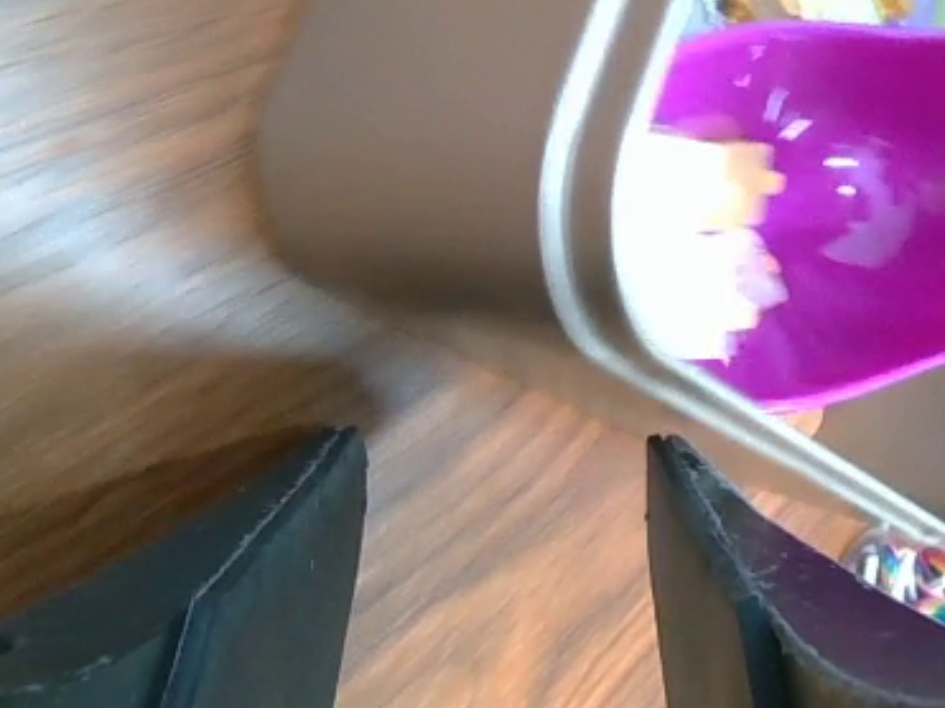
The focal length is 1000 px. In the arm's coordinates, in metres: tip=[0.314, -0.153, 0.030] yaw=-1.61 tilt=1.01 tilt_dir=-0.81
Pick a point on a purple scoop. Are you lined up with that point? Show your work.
Purple scoop: at (930, 215)
Spot straight below the gripper: (411, 419)
Error right in the image ≈ 0.085 m
Error up in the image ≈ 0.030 m
Image right, in the arm's axes = (cos(yaw), sin(yaw)) = (cos(-1.61), sin(-1.61)) = (-0.039, -0.999)
Image up, in the arm's axes = (-sin(yaw), cos(yaw)) = (0.999, -0.039)
Move = error right × image right + error up × image up = 0.085 × (-0.039, -0.999) + 0.030 × (0.999, -0.039) = (0.027, -0.086) m
Target = tip + move = (0.314, -0.153) + (0.027, -0.086) = (0.341, -0.239) m
Length of the move = √(0.027² + (-0.086)²) = 0.090 m
Lined up (within 0.02 m)? 0.090 ≥ 0.02, so no
